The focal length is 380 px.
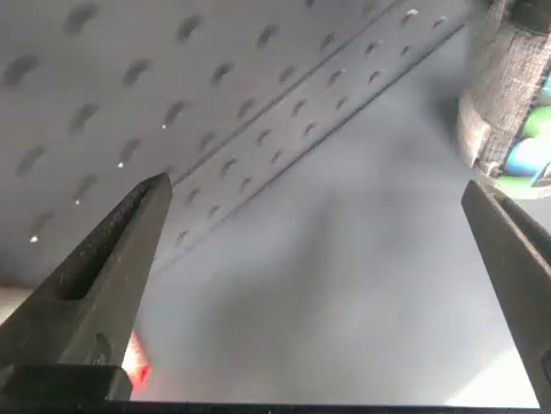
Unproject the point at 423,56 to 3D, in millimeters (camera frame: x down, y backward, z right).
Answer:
(-93, -231, 92)

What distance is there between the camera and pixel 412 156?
21.7 cm

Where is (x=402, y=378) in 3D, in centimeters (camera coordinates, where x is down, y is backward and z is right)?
(8.5, -18.2, 6.3)

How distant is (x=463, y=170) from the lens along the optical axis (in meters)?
0.206

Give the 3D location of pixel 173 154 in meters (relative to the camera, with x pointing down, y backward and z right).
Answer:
(-0.024, -0.177, -0.047)

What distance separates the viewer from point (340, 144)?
23.3 cm

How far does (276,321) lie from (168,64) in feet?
0.464

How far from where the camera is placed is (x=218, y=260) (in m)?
0.232

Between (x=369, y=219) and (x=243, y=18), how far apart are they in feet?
0.404

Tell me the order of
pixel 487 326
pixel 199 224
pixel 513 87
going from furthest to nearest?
pixel 199 224 > pixel 487 326 > pixel 513 87

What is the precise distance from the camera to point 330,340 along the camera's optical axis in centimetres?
19.9

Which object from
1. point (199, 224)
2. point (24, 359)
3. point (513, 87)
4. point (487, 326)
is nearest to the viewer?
point (24, 359)

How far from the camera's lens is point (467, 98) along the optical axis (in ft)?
0.531

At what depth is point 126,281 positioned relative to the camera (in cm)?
9.6

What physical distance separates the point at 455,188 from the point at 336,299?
3.53 inches

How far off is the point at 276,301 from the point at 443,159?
0.412 feet

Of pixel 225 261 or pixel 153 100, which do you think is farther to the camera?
pixel 225 261

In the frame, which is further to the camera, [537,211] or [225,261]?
[225,261]

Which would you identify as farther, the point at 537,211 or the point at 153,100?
the point at 537,211

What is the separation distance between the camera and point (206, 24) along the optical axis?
0.139 metres

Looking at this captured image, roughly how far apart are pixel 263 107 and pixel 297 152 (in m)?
0.051

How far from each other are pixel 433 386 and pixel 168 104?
0.177 metres

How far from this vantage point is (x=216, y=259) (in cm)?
23.3
